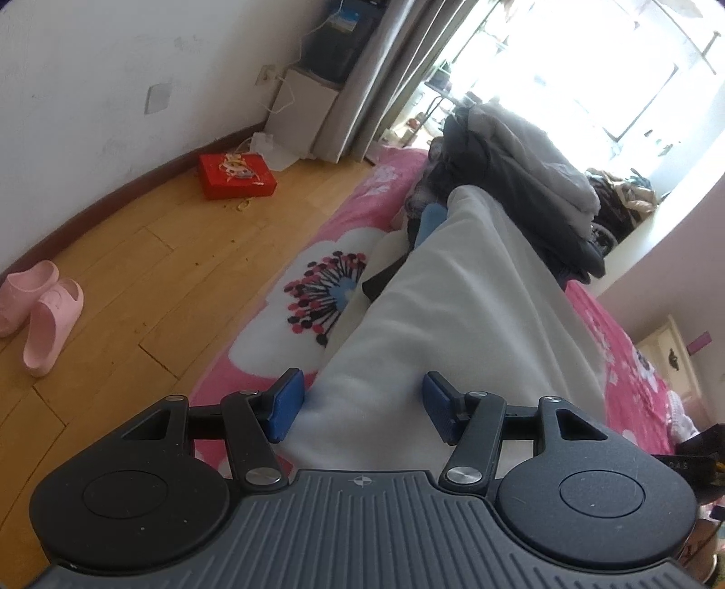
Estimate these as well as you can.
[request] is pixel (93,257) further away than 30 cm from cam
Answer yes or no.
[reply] yes
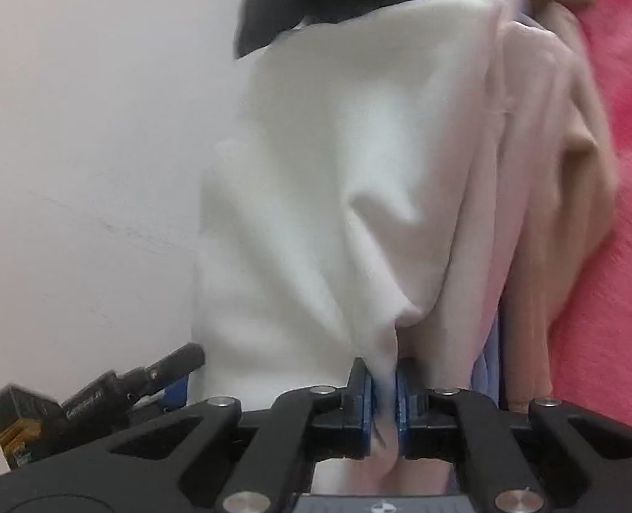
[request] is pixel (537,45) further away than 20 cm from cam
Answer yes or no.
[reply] no
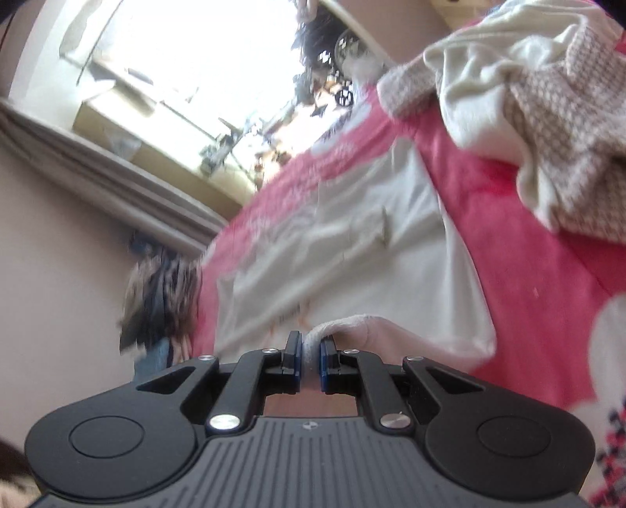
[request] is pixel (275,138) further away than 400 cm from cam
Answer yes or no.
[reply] no
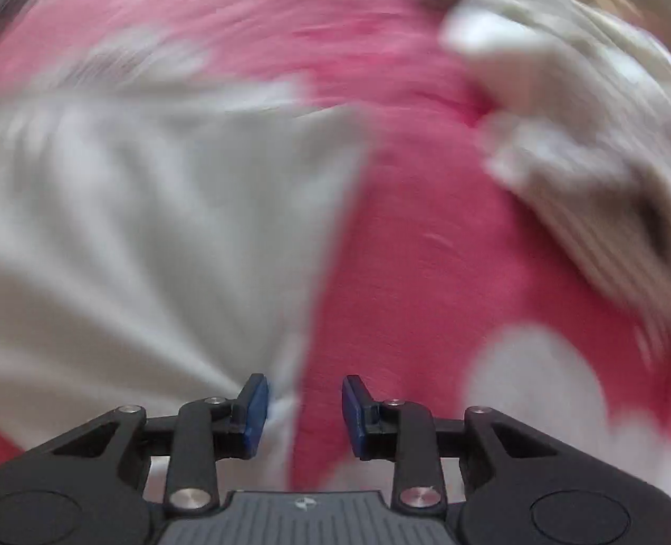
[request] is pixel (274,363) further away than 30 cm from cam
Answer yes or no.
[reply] no
